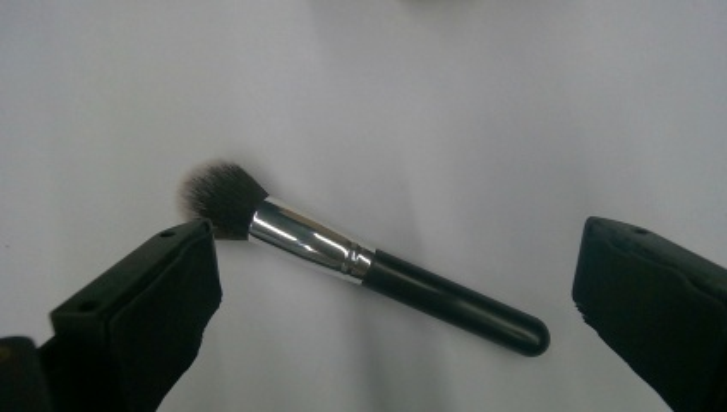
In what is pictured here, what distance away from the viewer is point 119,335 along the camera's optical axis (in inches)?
2.22

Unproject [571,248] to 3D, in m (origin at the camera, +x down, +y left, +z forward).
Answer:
(0.019, -0.095, 0.169)

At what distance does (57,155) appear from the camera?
17.4 centimetres

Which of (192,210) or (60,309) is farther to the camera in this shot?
(192,210)

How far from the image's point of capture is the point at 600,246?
0.253ft

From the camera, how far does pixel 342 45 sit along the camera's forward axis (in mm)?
181

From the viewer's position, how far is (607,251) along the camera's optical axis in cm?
7.5

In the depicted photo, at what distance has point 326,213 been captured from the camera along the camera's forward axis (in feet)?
0.56

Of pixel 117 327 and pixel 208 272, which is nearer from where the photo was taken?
pixel 117 327

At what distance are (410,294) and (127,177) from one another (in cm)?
14.0

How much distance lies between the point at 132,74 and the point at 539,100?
196mm

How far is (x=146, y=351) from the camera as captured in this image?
2.48 inches

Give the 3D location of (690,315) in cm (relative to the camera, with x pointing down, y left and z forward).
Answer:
(1.8, -5.4, 6.2)

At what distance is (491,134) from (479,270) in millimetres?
63

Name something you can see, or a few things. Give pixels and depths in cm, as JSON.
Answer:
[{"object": "makeup brush", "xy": [360, 265], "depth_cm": 15.1}]

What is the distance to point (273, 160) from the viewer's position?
0.572 ft

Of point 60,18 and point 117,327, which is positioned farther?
point 60,18

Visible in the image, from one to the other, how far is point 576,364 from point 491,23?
0.16 m
